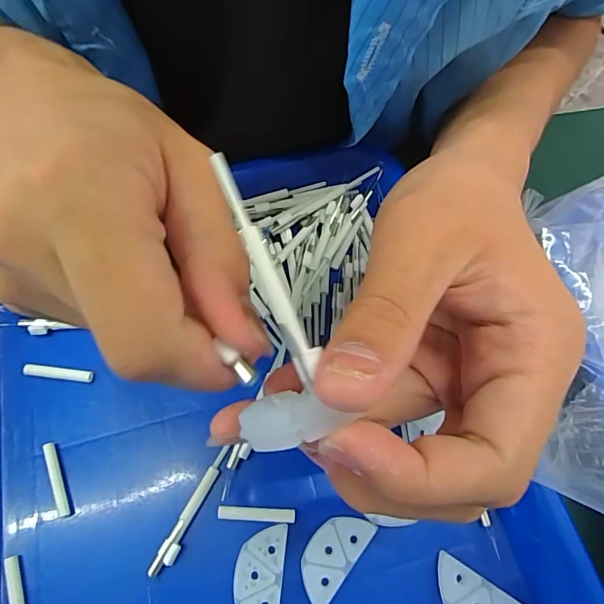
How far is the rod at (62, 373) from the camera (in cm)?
22.8
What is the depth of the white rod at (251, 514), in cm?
20.0
